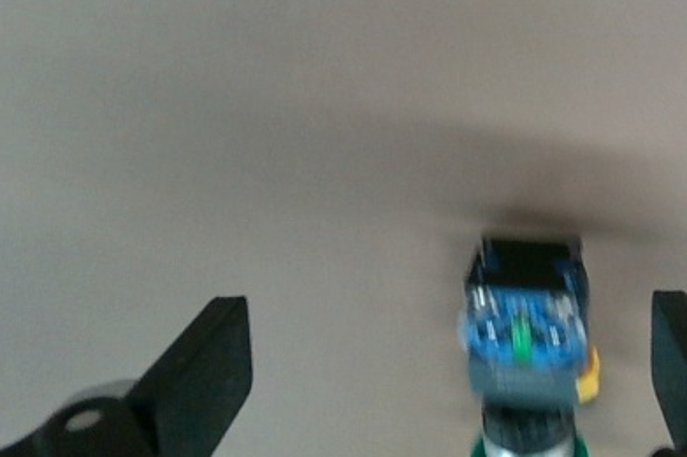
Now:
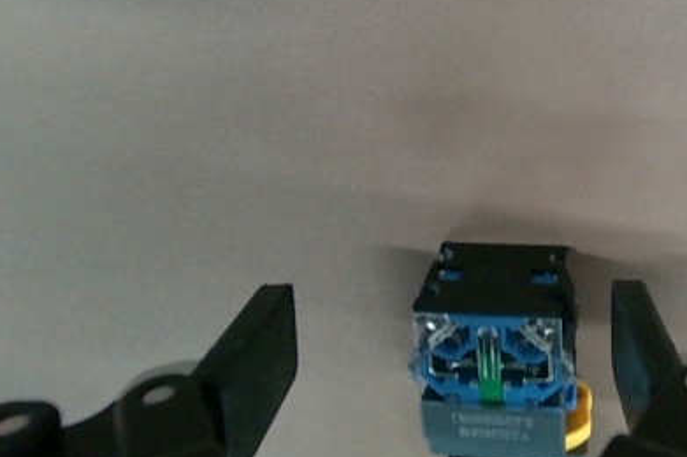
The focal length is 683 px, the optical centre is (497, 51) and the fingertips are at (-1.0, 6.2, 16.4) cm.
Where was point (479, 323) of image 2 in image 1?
[514, 300]
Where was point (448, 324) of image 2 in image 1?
[489, 300]
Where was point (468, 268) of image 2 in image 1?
[504, 256]
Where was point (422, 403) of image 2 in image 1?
[467, 361]
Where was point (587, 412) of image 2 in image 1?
[594, 366]
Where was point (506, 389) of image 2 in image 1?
[534, 352]
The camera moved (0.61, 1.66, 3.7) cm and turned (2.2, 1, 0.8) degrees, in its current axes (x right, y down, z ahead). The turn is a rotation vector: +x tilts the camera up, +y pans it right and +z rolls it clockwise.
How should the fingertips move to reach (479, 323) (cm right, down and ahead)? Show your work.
Match in image 1: (514, 300)
Lens distortion: small
Corrected for the turn = (514, 300) rotated by (-2.2, -1, -0.8) degrees = (506, 330)
Disparity in x = 506 - 479 = 27 px
Pixels from centre = 506 - 497 = 9 px
Depth = (focal length * move right - pixels from centre * move ahead) / disparity = (683 * 0.61 - 9 * 3.7) / 27 = (416.63 - 33.3) / 27 = 383.33 / 27 = 14.2 cm
Right of the camera = (x - centre x) * depth / focal length = (479 - 497) * 14.2 / 683 = -0.4 cm
Down from the camera = (y - centre y) * depth / focal length = (323 - 51) * 14.2 / 683 = 5.7 cm
Offset = (right, down, depth) - fingertips = (-0.4, 5.7, 14.2) - (-1.0, 6.2, 16.4) = (0.6, -0.5, -2.2) cm
Between the fingers? yes
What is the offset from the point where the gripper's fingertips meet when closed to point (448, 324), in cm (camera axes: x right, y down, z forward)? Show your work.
Match in image 1: (489, 300)
Lens distortion: small
Corrected for the turn = (489, 300) rotated by (-2.2, -1, -0.8) degrees = (481, 330)
Disparity in x = 481 - 448 = 33 px
Pixels from centre = 481 - 497 = -16 px
Depth = (focal length * move right - pixels from centre * move ahead) / disparity = (683 * 0.61 - (-16) * 3.7) / 33 = (416.63 - (-59.2)) / 33 = 475.83 / 33 = 14.4 cm
Right of the camera = (x - centre x) * depth / focal length = (448 - 497) * 14.4 / 683 = -1.0 cm
Down from the camera = (y - centre y) * depth / focal length = (324 - 51) * 14.4 / 683 = 5.8 cm
Offset = (right, down, depth) - fingertips = (-1.0, 5.8, 14.4) - (-1.0, 6.2, 16.4) = (0.0, -0.4, -2.0) cm
Between the fingers? yes
